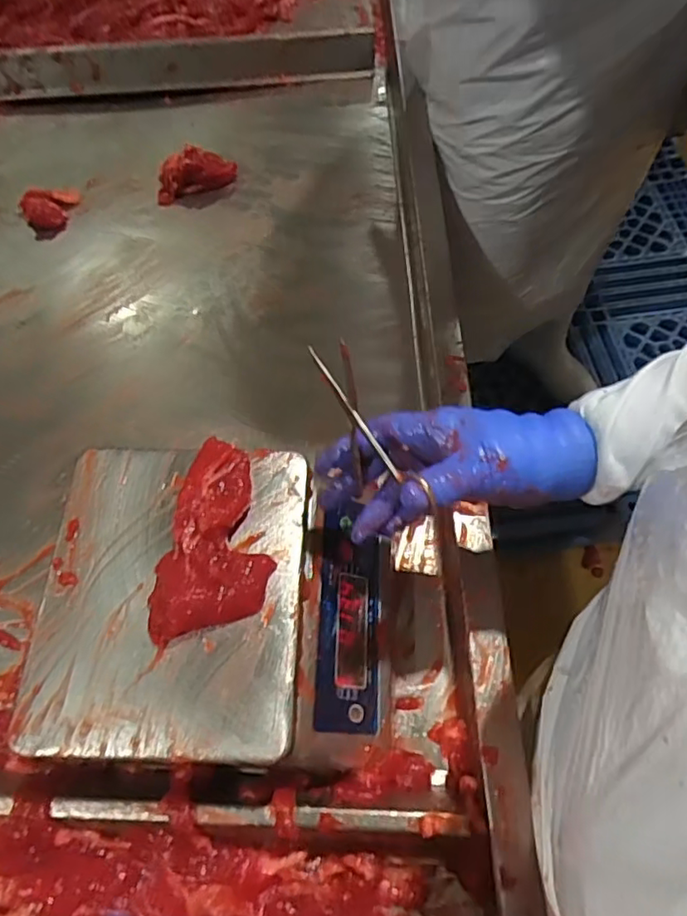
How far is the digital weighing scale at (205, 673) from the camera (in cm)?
47.2
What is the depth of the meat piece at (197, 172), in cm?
78.6
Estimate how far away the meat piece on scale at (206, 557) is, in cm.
43.1
